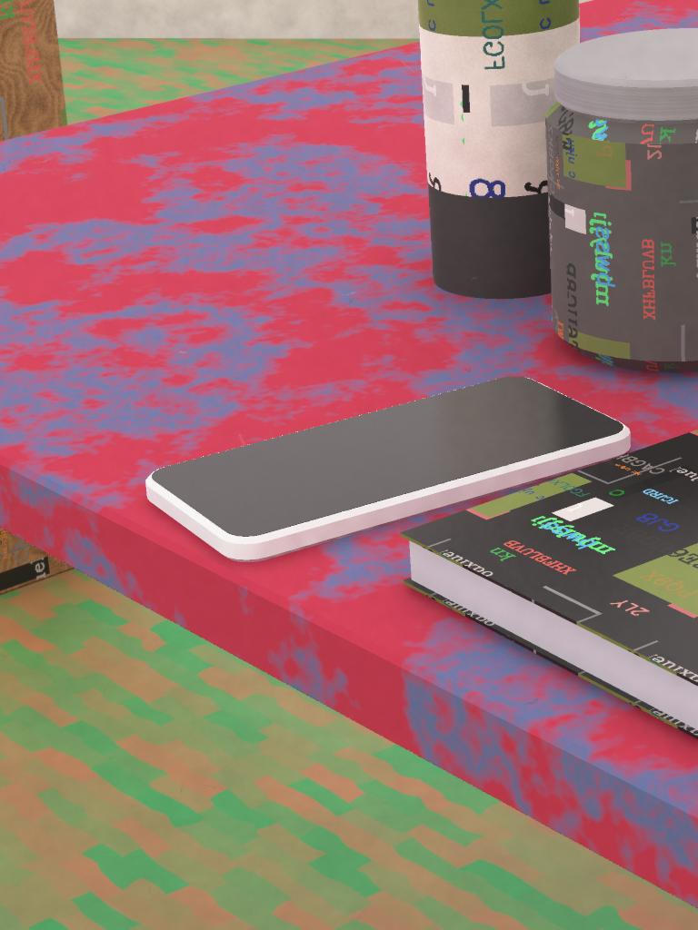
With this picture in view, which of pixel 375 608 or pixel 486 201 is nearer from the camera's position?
pixel 375 608

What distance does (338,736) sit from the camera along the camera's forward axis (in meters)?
2.033

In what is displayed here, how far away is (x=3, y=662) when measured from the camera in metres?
2.204

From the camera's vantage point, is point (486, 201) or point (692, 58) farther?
point (486, 201)

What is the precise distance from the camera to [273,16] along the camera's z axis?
461.7 cm

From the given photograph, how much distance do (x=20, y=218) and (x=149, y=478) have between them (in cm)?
34.3

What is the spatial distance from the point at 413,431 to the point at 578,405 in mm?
56

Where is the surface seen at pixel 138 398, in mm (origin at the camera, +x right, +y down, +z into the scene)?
(-73, -23, 842)

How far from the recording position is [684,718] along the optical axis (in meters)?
0.594

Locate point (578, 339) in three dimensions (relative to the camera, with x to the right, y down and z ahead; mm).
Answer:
(80, -44, 837)

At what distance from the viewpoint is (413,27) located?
4544 mm

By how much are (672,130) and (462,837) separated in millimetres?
1147

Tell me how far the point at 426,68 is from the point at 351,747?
1.175 m

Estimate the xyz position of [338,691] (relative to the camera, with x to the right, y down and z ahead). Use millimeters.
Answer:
(-3, 63, 670)

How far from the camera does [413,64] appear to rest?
1.293 meters

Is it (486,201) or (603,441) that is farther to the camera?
(486,201)

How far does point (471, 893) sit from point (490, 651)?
1.184 metres

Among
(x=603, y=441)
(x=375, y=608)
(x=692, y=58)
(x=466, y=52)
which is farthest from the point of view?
(x=466, y=52)

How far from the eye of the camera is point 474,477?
736 millimetres

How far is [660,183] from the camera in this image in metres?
0.796

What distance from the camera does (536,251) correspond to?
911mm

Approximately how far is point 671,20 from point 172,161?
1.173 ft

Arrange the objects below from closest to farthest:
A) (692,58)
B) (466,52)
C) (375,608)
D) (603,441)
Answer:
1. (375,608)
2. (603,441)
3. (692,58)
4. (466,52)
